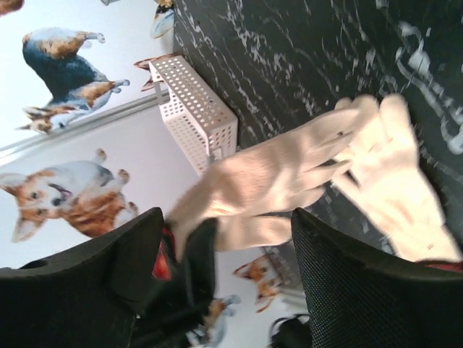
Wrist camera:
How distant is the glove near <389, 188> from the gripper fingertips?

23.8cm

